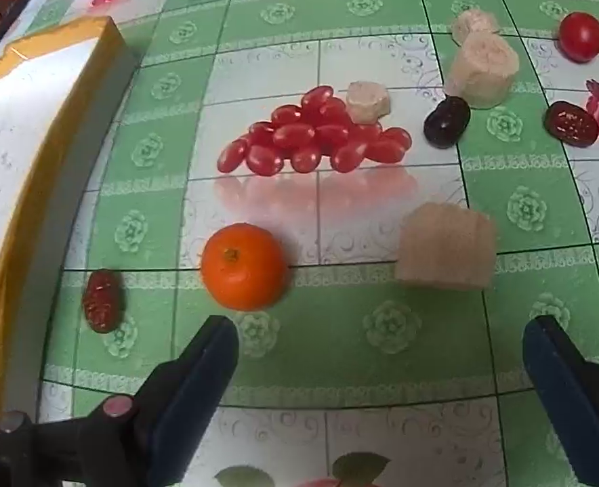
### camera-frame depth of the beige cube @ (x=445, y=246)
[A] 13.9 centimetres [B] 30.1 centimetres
A

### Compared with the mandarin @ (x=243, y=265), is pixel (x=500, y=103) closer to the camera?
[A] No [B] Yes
A

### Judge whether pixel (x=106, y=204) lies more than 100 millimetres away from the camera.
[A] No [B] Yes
B

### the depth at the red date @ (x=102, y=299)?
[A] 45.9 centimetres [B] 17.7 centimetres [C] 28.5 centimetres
B

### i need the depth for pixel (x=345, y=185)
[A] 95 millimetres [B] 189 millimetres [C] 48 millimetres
B

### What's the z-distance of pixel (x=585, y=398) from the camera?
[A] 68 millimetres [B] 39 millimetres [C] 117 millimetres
A

